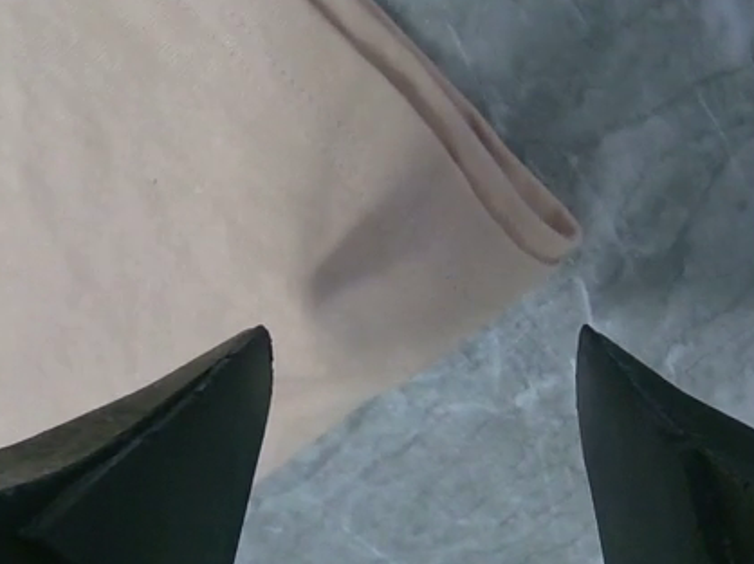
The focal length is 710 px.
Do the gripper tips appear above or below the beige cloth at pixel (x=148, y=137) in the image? below
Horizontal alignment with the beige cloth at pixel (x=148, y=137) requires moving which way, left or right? left
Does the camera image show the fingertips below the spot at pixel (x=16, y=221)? yes
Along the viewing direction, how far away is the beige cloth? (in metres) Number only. 0.160
